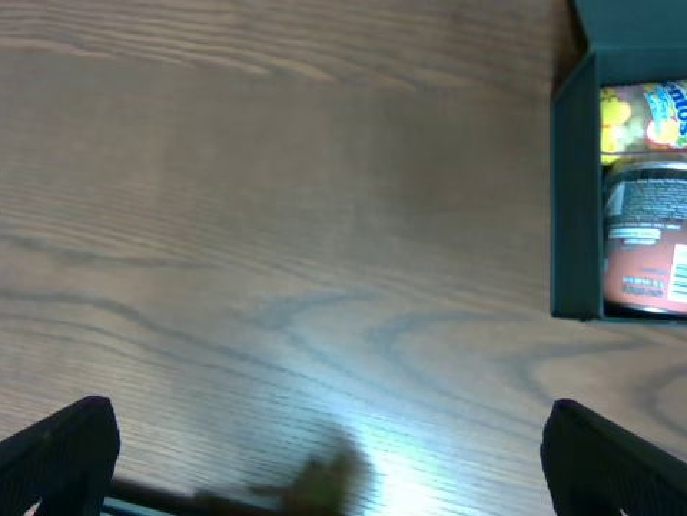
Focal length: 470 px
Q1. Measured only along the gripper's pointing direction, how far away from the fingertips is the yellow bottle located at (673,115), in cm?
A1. 25.7 cm.

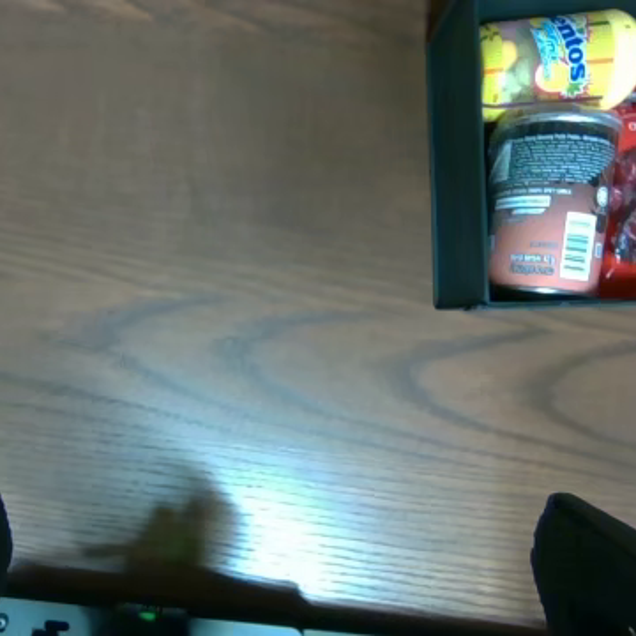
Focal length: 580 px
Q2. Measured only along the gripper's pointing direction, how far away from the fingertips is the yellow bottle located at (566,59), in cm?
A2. 28.6 cm.

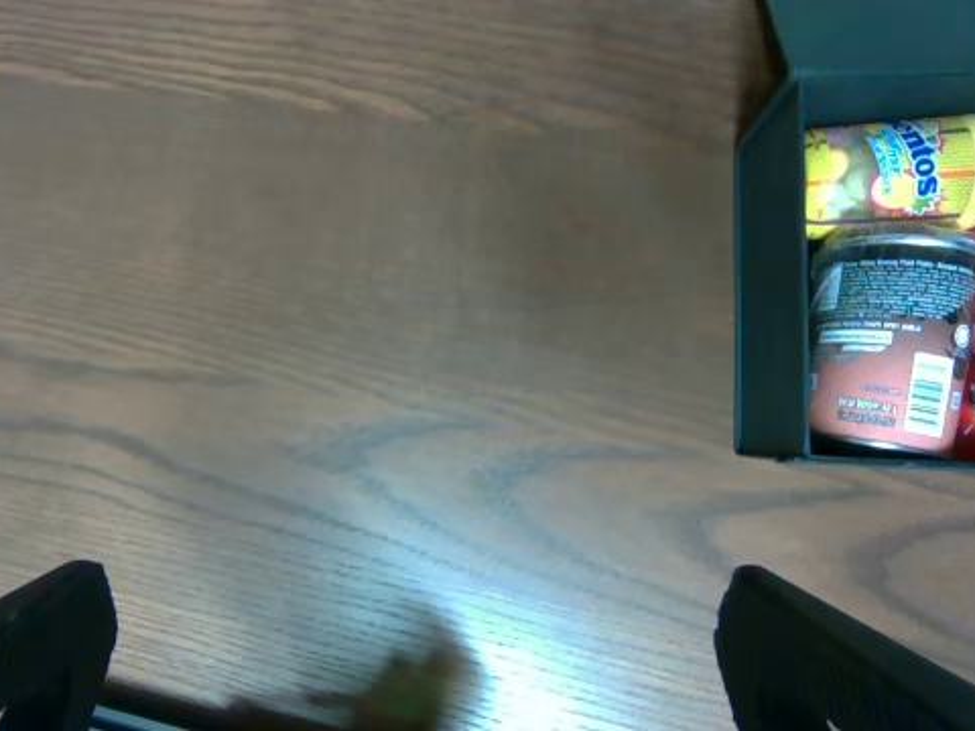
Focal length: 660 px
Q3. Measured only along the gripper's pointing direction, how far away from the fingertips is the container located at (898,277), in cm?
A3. 21.9 cm.

